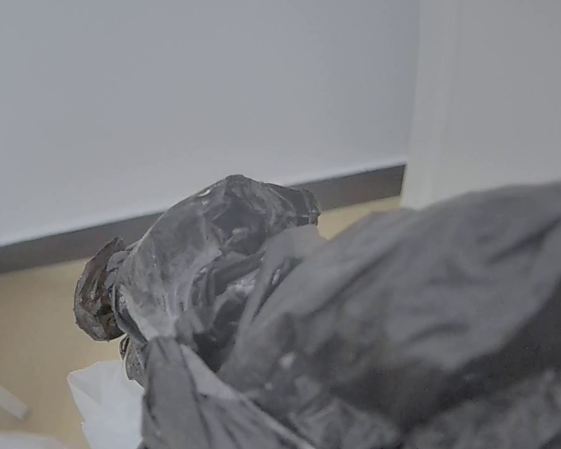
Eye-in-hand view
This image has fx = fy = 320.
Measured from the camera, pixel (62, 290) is sixty centimetres away.
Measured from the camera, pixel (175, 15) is forty-four centimetres away.
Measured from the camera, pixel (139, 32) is forty-four centimetres away.
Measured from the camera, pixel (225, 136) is fifty-nine centimetres away.
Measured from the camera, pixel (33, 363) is forty-six centimetres away.
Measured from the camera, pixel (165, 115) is fifty-three centimetres away.
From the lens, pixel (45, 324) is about fifty-two centimetres away.
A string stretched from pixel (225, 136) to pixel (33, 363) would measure fifty-six centimetres.
